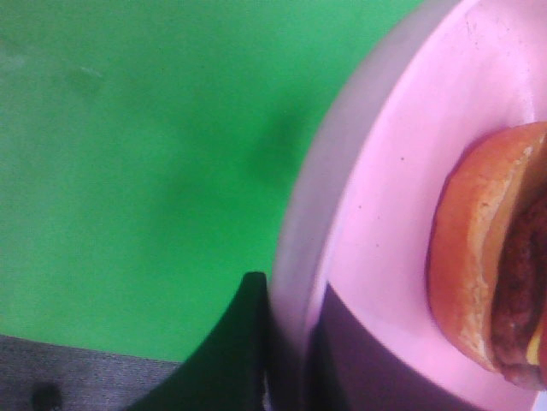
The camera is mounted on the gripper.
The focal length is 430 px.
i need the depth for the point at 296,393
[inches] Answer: roughly 3.6 in
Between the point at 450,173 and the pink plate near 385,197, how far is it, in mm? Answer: roughly 36 mm
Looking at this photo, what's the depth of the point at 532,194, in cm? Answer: roughly 15.0 cm
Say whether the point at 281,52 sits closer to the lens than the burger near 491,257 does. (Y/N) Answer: N
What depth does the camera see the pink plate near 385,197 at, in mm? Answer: roughly 139 mm
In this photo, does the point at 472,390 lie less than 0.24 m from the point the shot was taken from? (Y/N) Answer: Y
